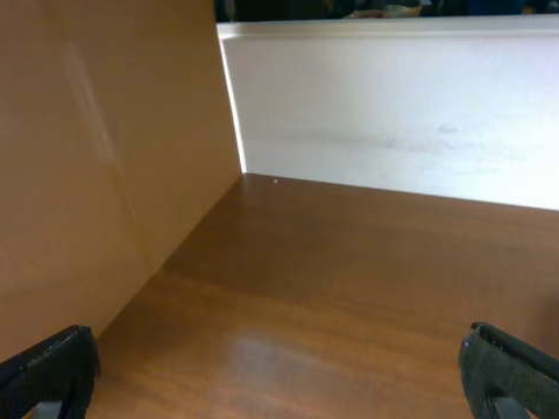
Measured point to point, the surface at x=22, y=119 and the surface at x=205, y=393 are 0.45 metres apart.
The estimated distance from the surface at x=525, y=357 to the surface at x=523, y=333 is 0.63 metres.
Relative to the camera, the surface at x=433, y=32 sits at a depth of 0.73 metres.
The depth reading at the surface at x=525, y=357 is 0.07 metres.
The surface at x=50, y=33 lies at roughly 0.52 metres from the camera.
